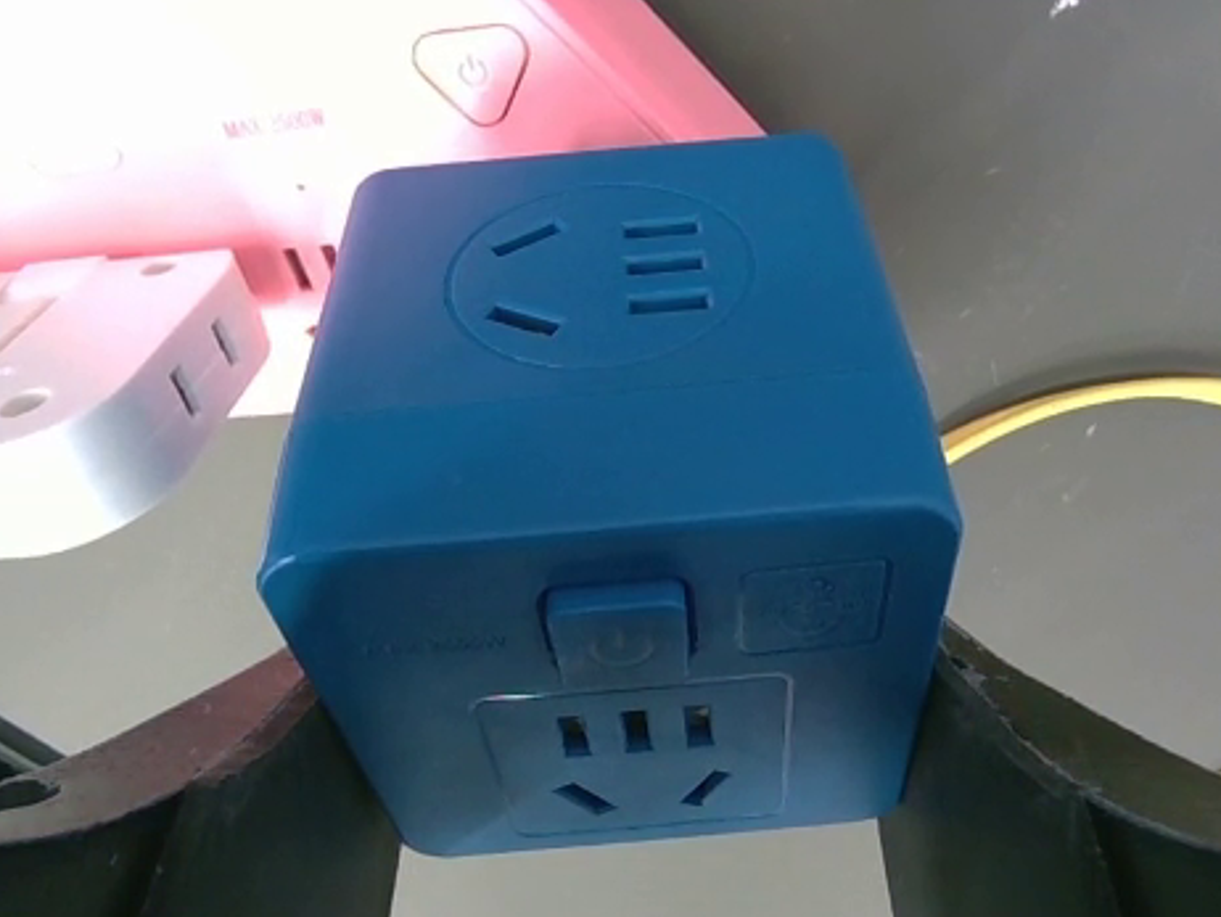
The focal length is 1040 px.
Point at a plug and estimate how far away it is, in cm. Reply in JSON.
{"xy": [14, 413], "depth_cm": 12.5}
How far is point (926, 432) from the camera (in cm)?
8.8
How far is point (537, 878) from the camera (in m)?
0.285
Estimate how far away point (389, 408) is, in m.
0.092
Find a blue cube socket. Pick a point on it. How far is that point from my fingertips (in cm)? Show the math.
Where the fingertips would meet: pixel (647, 596), depth ≈ 14.9 cm
Blue cube socket: pixel (617, 527), depth ≈ 8.2 cm
Ahead = object depth − fingertip depth = 8.2 − 14.9 = -6.7 cm
Right of the fingertips ≈ -0.1 cm
Down from the fingertips ≈ -1.4 cm
Distance = √(ahead² + right² + down²) = √((-6.7)² + (-0.1)² + (-1.4)²) = 6.8 cm
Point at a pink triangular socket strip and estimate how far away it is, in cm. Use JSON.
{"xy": [241, 11], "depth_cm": 13.7}
